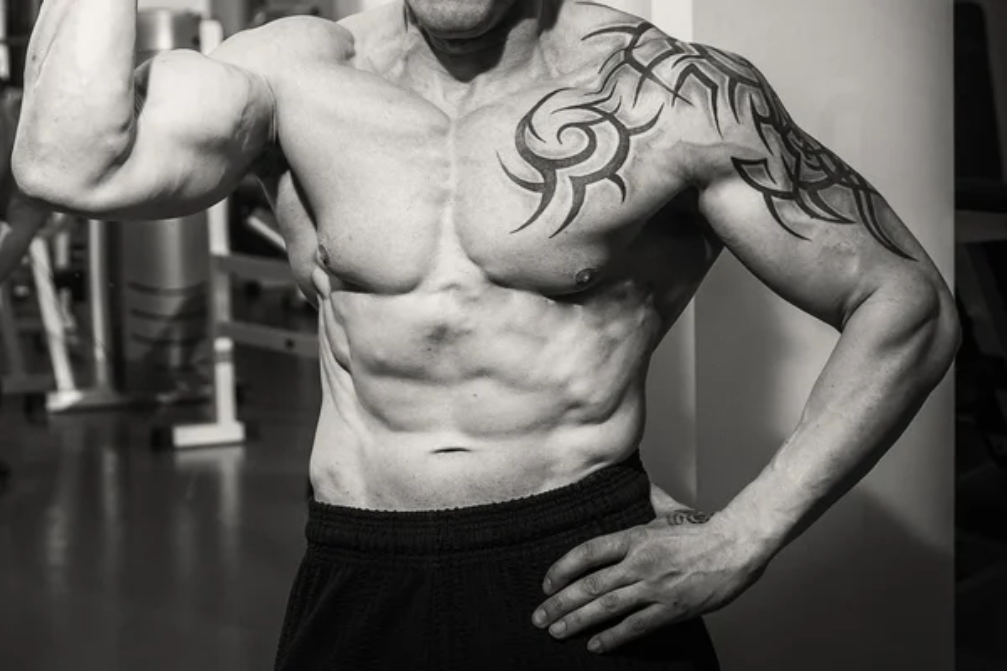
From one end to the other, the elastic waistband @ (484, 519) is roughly 34 centimetres.
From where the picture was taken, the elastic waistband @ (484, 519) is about 213 centimetres away.
